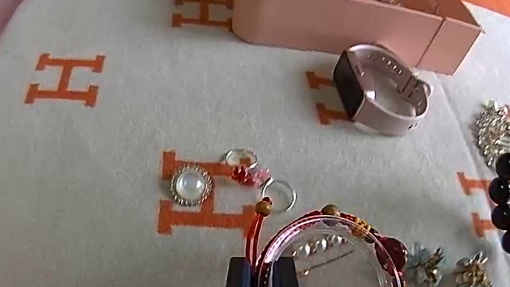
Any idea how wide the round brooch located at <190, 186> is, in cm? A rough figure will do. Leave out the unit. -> 2
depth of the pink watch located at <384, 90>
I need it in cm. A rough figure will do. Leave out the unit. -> 25
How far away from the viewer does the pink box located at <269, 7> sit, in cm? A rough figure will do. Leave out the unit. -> 23
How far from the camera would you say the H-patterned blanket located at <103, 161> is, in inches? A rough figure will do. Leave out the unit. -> 7
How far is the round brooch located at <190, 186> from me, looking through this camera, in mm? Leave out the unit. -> 185
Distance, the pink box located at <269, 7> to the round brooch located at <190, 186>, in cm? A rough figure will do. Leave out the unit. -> 12
